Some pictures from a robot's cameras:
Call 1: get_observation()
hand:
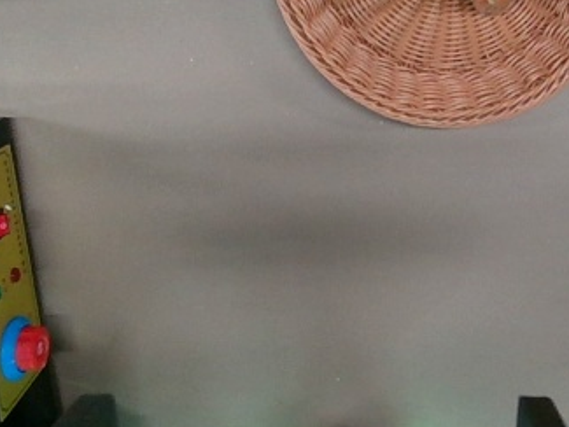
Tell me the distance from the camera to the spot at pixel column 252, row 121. 634 millimetres.
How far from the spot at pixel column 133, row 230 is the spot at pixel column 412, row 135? It comes to 285 millimetres.
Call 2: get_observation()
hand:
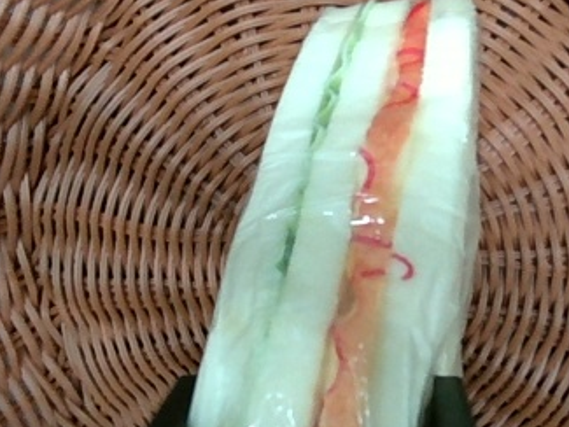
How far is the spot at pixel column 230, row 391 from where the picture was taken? 143 millimetres or so.
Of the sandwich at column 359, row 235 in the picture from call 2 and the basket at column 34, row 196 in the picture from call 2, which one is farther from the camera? The basket sits farther back.
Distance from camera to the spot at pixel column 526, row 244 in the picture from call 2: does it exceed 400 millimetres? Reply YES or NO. NO.
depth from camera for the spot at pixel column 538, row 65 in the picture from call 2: Close to 206 millimetres.
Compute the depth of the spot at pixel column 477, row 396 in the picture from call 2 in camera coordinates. 230 millimetres.
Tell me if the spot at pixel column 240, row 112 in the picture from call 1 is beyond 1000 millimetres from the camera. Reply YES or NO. NO.
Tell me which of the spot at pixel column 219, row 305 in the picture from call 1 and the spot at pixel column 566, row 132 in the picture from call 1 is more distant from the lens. That's the spot at pixel column 219, row 305 in the picture from call 1.
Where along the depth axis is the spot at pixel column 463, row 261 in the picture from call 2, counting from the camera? I'd say 153 millimetres.
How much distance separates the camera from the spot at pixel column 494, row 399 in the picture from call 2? 229 millimetres or so.
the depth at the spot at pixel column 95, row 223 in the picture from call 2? 246 millimetres from the camera.
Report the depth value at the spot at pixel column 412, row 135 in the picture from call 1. Maybe 623 millimetres.
